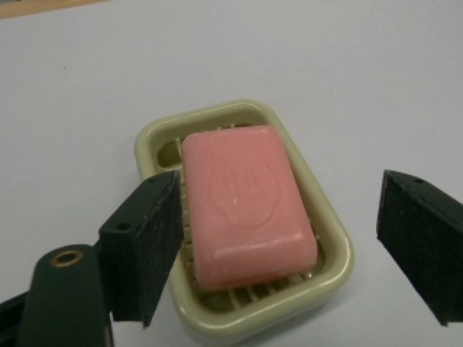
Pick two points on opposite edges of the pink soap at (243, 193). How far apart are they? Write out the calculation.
True size ≈ 7.8 cm
Edges: (232, 128), (259, 283)
Size in pixels = √((259 - 232)² + (283 - 128)²) = 157 px
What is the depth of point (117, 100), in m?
0.231
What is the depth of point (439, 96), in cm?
25.0
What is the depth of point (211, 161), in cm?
15.3
